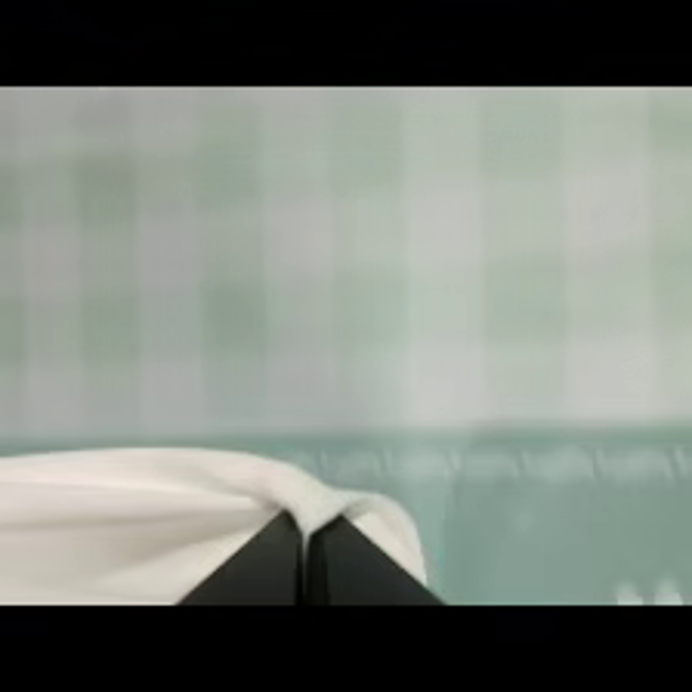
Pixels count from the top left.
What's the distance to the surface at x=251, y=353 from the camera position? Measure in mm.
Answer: The surface at x=251, y=353 has a depth from the camera of 398 millimeters.
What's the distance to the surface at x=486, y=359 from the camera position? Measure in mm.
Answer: The surface at x=486, y=359 has a depth from the camera of 361 millimeters.
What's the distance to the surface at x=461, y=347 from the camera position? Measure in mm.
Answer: The surface at x=461, y=347 has a depth from the camera of 365 millimeters.
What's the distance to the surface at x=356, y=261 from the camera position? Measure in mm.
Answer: The surface at x=356, y=261 has a depth from the camera of 382 millimeters.
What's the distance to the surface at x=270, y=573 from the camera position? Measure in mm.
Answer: The surface at x=270, y=573 has a depth from the camera of 144 millimeters.
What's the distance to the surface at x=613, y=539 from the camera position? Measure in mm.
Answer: The surface at x=613, y=539 has a depth from the camera of 338 millimeters.
